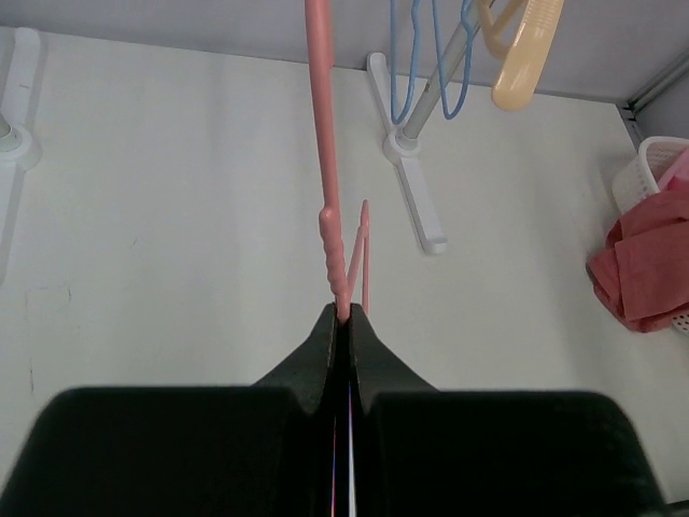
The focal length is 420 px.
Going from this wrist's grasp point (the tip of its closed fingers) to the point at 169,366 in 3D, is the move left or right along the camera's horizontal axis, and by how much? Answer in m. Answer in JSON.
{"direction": "left", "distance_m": 0.196}

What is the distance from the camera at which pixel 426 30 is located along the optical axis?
27.05 inches

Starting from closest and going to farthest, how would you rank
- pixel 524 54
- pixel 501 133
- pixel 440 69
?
pixel 524 54 → pixel 440 69 → pixel 501 133

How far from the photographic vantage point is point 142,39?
62.9 cm

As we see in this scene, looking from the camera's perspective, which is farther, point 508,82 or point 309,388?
point 508,82

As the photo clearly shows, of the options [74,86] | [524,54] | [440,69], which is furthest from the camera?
[74,86]

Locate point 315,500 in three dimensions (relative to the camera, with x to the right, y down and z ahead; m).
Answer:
(-0.005, 0.038, 0.066)

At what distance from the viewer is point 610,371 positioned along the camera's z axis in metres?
0.606

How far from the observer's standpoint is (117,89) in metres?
0.587

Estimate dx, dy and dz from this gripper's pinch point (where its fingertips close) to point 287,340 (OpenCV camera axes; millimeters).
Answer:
(-71, 78, 359)

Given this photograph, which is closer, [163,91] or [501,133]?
[163,91]

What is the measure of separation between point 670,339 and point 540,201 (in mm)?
294

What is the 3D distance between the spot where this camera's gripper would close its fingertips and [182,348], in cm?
38.3

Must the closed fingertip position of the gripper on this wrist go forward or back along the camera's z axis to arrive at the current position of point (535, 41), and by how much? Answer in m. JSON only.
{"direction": "forward", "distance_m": 0.087}

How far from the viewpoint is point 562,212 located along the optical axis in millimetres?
709

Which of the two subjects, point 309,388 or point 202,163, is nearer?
point 309,388

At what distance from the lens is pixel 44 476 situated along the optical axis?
3.1 centimetres

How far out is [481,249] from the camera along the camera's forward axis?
24.99 inches

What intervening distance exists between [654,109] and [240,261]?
0.935m

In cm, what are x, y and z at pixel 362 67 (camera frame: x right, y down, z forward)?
(2.5, -34.0, 73.3)

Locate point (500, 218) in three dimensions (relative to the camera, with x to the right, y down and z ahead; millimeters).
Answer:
(242, -70, 669)

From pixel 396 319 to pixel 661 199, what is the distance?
45.4cm

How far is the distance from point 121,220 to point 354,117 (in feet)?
1.239

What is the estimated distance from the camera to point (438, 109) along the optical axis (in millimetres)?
733

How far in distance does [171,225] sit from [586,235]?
2.123 feet

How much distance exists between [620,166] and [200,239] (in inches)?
30.47

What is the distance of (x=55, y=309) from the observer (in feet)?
1.499
